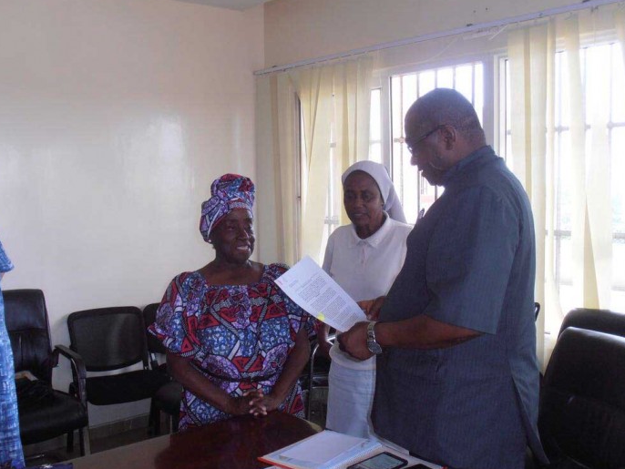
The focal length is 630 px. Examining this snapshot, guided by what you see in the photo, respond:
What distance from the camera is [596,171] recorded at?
10.4ft

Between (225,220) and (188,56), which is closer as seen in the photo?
(225,220)

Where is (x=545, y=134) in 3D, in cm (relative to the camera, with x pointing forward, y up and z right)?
(336, 53, 124)

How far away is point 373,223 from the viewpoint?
2920 mm

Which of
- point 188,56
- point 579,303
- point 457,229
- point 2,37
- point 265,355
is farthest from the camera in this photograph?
point 188,56

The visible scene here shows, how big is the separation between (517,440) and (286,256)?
3.58 m

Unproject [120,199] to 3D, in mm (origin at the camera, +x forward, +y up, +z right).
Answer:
(4579, 250, -1384)

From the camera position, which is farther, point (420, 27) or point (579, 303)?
point (420, 27)

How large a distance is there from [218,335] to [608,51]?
8.06 ft

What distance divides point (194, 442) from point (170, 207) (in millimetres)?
3249

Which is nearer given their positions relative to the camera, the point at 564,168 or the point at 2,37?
the point at 564,168

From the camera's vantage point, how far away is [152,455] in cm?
172

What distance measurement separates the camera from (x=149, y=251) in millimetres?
4745

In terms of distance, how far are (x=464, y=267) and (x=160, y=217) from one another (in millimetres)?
3622

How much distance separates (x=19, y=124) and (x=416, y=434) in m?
3.48

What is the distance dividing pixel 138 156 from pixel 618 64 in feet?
10.5

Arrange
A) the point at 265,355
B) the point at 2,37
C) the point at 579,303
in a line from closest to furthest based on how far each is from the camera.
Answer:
the point at 265,355
the point at 579,303
the point at 2,37

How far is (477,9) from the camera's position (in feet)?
12.3

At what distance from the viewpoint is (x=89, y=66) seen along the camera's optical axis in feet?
14.4

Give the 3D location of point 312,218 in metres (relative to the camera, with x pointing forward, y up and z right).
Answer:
(4.84, 0.13, 0.00)

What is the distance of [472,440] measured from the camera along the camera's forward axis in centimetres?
162

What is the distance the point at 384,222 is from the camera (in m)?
2.95

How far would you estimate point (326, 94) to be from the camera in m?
4.64
